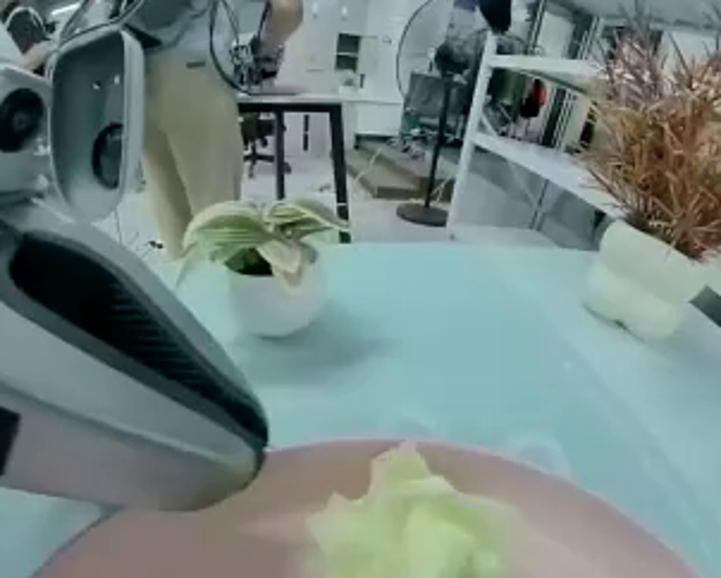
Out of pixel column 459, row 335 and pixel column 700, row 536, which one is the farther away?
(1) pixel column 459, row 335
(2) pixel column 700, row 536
(1) pixel column 459, row 335
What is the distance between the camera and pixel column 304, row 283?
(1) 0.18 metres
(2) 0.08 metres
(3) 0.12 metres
(1) 0.18 metres
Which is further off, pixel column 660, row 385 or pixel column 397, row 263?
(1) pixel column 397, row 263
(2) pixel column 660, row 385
(1) pixel column 397, row 263
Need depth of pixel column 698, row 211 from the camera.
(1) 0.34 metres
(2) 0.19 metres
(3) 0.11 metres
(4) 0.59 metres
(2) 0.19 metres
